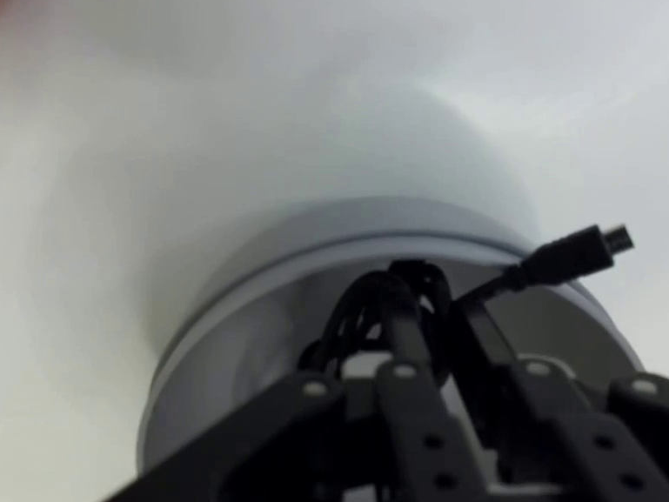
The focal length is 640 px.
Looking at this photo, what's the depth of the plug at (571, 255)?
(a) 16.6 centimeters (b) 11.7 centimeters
a
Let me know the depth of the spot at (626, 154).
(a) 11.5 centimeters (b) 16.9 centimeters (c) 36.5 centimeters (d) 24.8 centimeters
d
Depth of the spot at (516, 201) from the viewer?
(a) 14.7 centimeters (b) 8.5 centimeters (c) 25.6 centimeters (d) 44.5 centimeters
c
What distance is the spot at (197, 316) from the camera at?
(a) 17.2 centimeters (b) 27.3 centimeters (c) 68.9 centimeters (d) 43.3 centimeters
b
